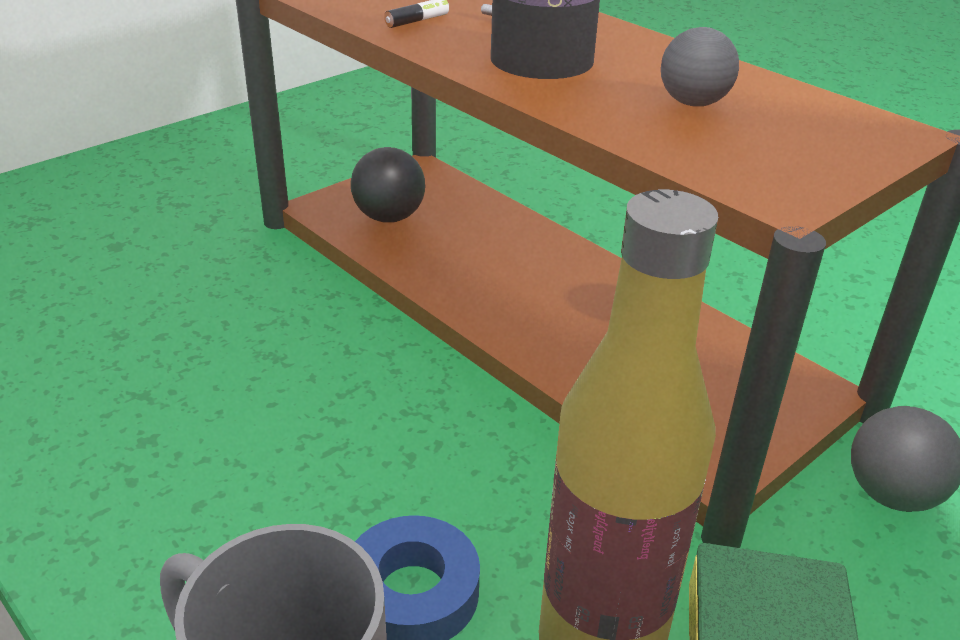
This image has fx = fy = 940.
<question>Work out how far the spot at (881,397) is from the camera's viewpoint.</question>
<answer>0.560 meters</answer>
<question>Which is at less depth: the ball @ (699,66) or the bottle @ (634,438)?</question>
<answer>The bottle</answer>
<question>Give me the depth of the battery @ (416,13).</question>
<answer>0.586 meters</answer>
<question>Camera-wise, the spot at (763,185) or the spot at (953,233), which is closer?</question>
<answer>The spot at (763,185)</answer>
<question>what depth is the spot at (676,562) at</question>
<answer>0.381 meters</answer>
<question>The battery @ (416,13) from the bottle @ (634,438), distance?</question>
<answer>0.354 meters</answer>
